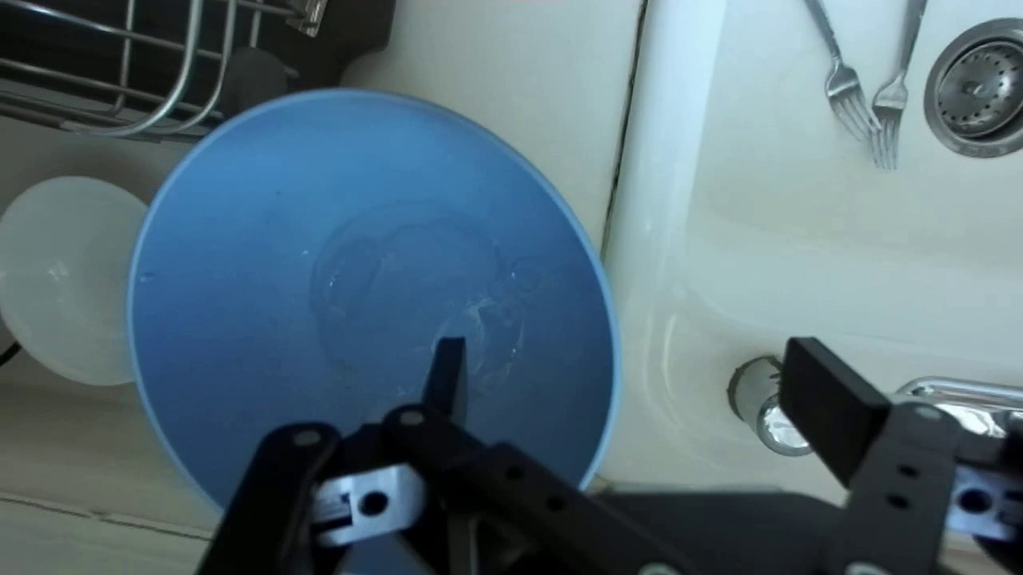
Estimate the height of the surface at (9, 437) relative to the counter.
around 4.9 cm
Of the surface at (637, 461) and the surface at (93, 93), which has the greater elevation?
the surface at (93, 93)
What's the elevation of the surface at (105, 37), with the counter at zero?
around 4.9 cm
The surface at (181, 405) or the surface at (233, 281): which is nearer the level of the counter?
the surface at (233, 281)
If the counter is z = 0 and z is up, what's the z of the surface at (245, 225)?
around 15.1 cm
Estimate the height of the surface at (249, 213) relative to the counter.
around 15.1 cm
